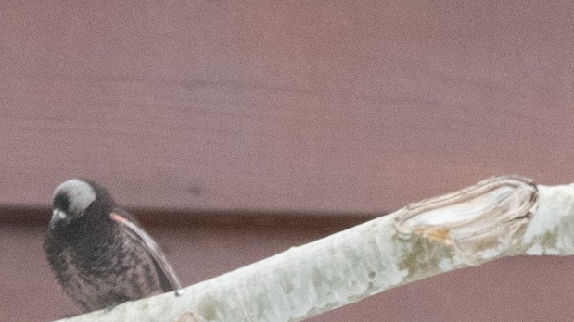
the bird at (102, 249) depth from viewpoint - 1.2 m.
